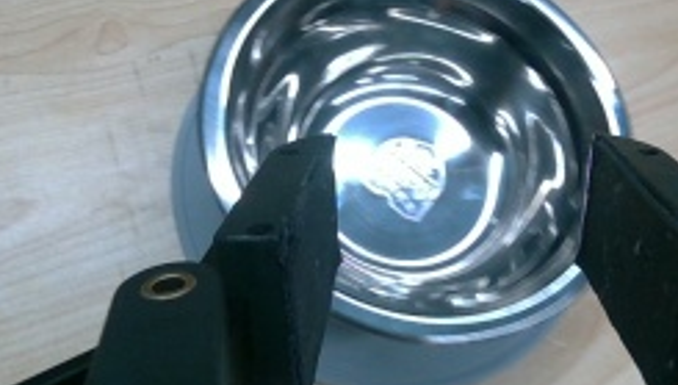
Find the depth of point (172, 344). Measure in centimetres. No need to be exact. Reply in plain English.
The photo places point (172, 344) at a depth of 7 cm.
Say which is more distant from the camera: point (660, 342) or the steel bowl at (408, 150). Reply in plain English.
From the camera's viewpoint, the farther of point (660, 342) and the steel bowl at (408, 150) is the steel bowl at (408, 150).
What's the distance from my viewpoint to point (258, 366), in centimetres? No need to be exact. Reply in plain English.
The camera is separated from point (258, 366) by 9 cm.
Between point (433, 308) and point (258, 328), which is further from where the shot was taken? Reply in plain English.
Comparing point (433, 308) and point (258, 328), the more distant object is point (433, 308).
